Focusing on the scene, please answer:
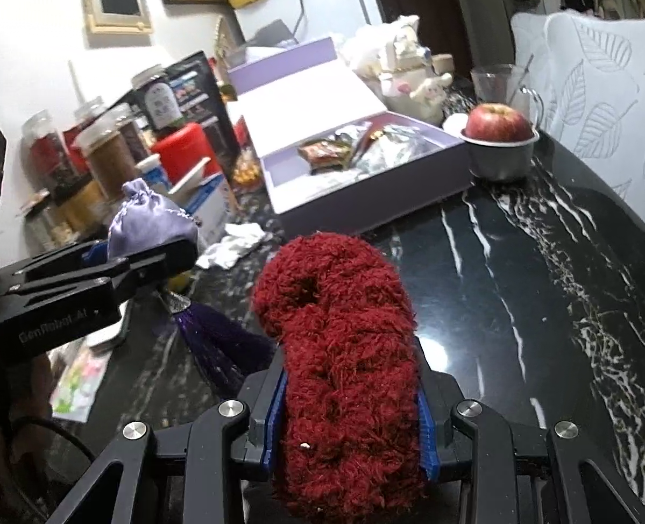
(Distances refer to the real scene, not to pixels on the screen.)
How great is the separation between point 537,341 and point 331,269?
164mm

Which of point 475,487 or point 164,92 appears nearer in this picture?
point 475,487

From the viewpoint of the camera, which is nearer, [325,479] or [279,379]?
[325,479]

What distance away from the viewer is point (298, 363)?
3.71 inches

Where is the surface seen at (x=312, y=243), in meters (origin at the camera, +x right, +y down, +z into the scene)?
(-0.004, -0.007, 0.123)

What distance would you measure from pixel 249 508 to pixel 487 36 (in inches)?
153.41

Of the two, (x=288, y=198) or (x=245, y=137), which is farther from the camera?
(x=245, y=137)

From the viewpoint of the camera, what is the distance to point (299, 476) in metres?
0.074

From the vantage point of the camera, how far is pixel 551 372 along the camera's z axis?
163 millimetres

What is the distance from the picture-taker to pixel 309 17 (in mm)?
951

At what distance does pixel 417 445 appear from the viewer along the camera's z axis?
7.6 cm

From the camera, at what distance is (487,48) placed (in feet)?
8.838

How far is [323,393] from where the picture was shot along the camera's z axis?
8.7cm

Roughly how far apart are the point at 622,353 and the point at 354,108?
0.502 meters

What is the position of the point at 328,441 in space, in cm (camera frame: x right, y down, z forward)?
(0.1, 4.6, 7.7)

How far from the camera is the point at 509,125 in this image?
28.3 cm

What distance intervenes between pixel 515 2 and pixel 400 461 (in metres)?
2.730

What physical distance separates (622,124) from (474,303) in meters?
0.432

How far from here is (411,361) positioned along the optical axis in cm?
9.0

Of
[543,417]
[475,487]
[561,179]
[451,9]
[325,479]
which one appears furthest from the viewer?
[451,9]

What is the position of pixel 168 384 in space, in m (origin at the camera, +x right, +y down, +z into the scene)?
(-0.144, 0.112, 0.267)

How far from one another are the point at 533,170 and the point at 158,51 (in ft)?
2.930

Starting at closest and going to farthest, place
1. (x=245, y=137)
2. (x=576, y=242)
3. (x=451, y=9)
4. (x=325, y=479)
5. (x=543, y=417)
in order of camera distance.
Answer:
(x=325, y=479), (x=543, y=417), (x=576, y=242), (x=245, y=137), (x=451, y=9)
